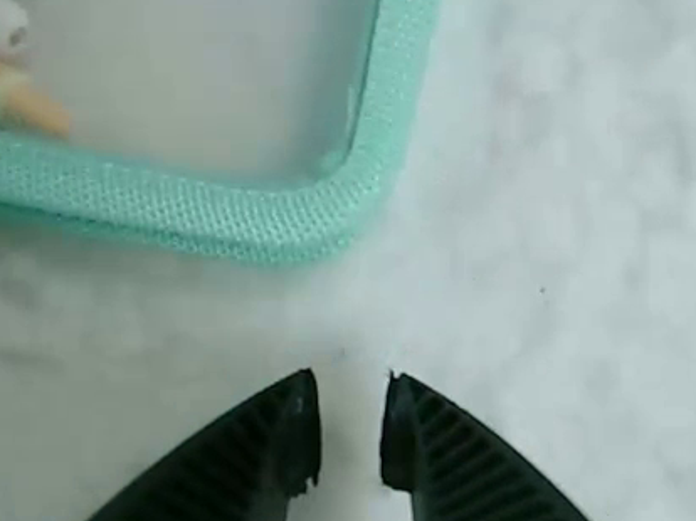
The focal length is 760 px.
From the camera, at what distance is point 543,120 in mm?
174

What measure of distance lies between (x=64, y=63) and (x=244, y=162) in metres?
0.04

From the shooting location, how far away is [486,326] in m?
0.17

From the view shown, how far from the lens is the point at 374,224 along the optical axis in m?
0.17

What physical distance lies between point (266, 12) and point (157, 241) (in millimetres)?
56

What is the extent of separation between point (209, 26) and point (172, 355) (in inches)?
2.81

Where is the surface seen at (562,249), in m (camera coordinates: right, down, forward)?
(0.048, -0.002, 0.169)

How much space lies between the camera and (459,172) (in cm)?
17.1

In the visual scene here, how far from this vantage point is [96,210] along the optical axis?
0.493 feet

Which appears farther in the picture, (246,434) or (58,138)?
(58,138)

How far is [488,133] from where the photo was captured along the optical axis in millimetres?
173

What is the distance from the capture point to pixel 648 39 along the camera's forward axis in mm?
178

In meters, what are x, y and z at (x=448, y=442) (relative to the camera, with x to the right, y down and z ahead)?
(0.015, 0.028, 0.115)

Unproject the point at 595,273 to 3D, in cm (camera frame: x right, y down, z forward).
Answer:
(5.6, 0.3, 16.8)

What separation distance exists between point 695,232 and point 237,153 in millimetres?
104

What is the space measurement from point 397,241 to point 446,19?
5.3 centimetres

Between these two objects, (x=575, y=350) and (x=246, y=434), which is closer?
(x=246, y=434)

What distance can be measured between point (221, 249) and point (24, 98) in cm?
4.9

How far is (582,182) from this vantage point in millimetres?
172

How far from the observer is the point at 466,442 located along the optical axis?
0.12m

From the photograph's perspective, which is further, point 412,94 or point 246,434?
point 412,94
